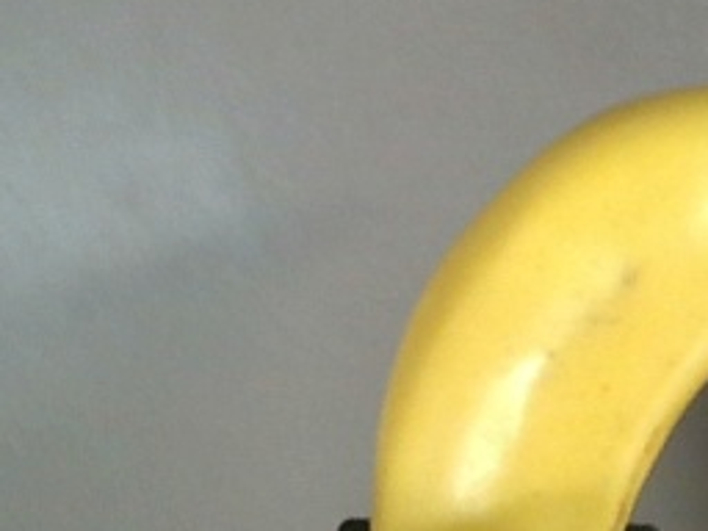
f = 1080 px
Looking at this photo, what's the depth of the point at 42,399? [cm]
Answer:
That's 40.6 centimeters.
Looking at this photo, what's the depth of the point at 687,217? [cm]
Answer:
That's 12.4 centimeters.
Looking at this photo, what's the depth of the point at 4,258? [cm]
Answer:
That's 39.9 centimeters.
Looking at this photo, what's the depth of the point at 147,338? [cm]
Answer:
That's 39.8 centimeters.
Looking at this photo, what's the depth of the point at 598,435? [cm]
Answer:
That's 13.0 centimeters.
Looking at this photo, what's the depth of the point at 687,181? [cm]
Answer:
That's 12.5 centimeters.
